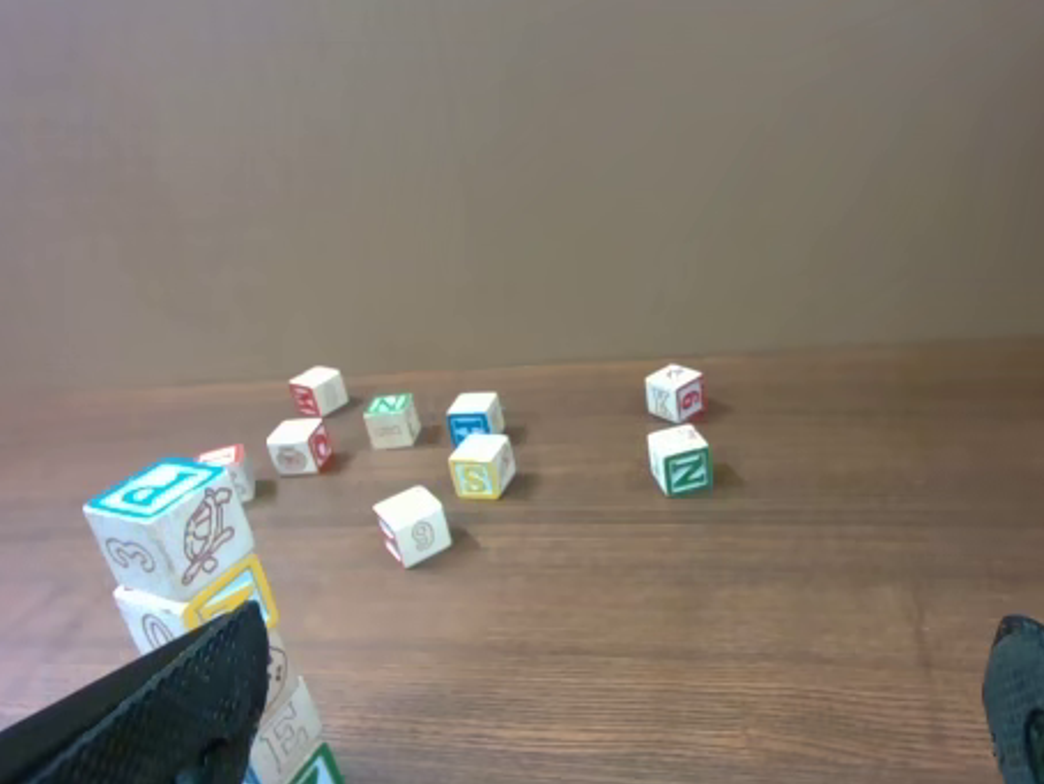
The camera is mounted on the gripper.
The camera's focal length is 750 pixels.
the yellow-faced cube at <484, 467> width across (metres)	0.04
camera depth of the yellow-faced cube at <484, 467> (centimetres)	46
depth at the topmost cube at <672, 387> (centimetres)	53
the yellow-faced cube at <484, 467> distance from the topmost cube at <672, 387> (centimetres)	15
